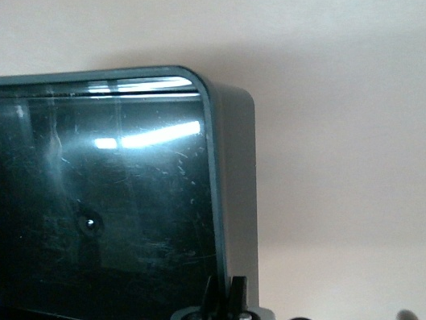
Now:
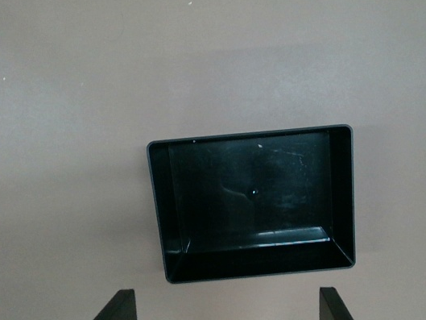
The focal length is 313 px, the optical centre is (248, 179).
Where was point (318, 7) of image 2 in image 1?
out of view
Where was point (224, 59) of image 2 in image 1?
out of view
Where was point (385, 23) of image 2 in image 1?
out of view
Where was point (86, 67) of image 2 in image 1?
[5, 6]
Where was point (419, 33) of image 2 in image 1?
out of view
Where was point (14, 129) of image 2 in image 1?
out of view
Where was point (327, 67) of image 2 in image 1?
out of view
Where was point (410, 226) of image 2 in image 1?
out of view
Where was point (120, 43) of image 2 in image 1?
out of view
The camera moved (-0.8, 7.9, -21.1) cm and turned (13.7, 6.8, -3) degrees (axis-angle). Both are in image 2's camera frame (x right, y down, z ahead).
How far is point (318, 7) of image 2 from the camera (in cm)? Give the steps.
Same point in image 1: out of view, so can't triangulate
Depth by eye ≈ 53.5 cm
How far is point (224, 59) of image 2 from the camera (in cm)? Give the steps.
Same point in image 1: out of view, so can't triangulate
Depth by eye ≈ 55.2 cm
